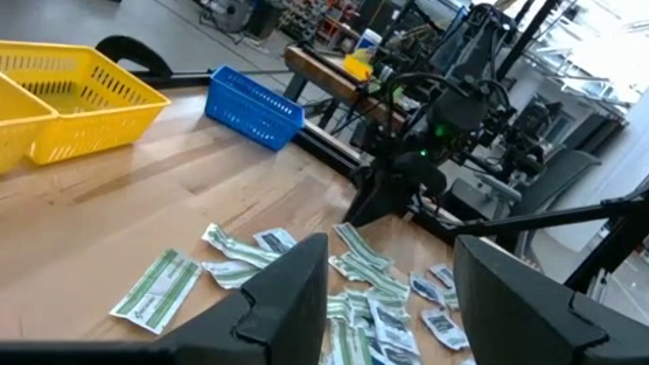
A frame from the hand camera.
(1) Say the depth of the spot at [144, 30]. Roughly is fine.
Solution: around 11 feet
(2) Say the depth of the spot at [53, 278]. Roughly is fine.
Solution: around 1 foot
(3) Say the depth of the spot at [58, 14]. Roughly is fine.
Solution: around 10 feet
(4) Say the depth of the spot at [629, 96]. Roughly is fine.
Solution: around 12 feet
(5) Say the depth of the spot at [556, 75]. Roughly is fine.
Solution: around 13 feet
(6) Say the depth of the spot at [12, 145]. Roughly is fine.
Solution: around 1 foot
(7) I need the actual distance from the spot at [144, 30] to the spot at [53, 278], not the on-screen one. Roughly is fine.
Solution: around 12 feet
